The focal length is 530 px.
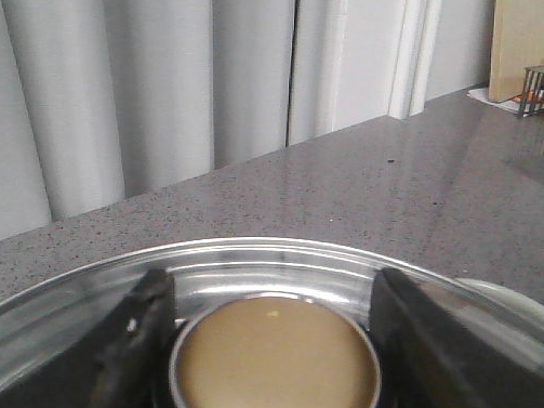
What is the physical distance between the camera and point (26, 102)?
45.4 centimetres

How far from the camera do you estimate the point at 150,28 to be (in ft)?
1.75

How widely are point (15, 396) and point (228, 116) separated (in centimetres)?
59.7

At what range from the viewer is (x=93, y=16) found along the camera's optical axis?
1.494 ft

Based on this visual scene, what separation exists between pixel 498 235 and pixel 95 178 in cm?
39.3

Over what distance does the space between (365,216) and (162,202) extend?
20.0cm

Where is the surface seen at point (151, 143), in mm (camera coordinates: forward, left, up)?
(596, 135, 68)

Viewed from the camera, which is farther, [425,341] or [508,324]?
[508,324]

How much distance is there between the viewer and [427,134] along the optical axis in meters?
0.73

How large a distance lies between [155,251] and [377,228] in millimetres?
319

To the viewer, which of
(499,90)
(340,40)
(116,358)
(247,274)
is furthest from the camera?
(499,90)

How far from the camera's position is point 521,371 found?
7.4 centimetres

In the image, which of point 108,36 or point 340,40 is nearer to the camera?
point 108,36

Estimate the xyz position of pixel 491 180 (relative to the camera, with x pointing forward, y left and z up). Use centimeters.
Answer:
(61.8, -25.3, 2.8)

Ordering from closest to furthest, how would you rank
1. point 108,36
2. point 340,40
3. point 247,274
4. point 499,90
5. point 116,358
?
point 116,358 → point 247,274 → point 108,36 → point 340,40 → point 499,90

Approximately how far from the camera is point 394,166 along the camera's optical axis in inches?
24.94

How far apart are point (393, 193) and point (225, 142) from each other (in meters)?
0.22

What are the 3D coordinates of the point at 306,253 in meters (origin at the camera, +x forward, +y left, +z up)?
(0.231, -0.015, -0.021)

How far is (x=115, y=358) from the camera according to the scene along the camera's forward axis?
0.08 m

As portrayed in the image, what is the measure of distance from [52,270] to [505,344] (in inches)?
13.44

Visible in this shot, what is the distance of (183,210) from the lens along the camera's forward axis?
0.52 metres

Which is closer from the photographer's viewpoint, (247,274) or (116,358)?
(116,358)

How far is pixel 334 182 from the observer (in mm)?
589
